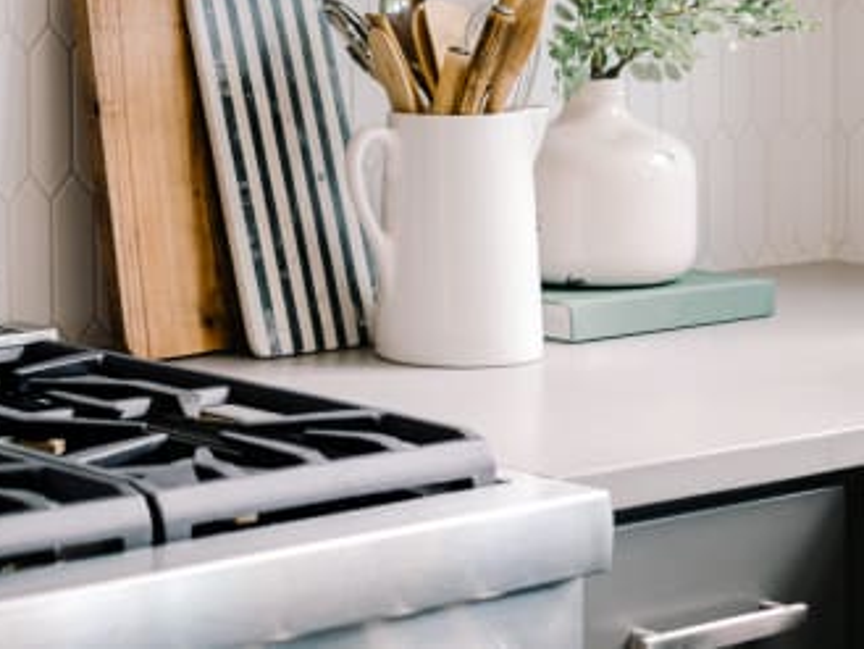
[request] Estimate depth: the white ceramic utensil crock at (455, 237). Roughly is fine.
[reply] 254 cm
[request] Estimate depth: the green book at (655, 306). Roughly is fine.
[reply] 271 cm
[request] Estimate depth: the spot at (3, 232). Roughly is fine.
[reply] 260 cm
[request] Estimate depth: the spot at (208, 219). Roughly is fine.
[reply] 262 cm
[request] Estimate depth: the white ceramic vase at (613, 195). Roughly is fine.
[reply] 272 cm
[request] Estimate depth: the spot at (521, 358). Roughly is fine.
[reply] 256 cm
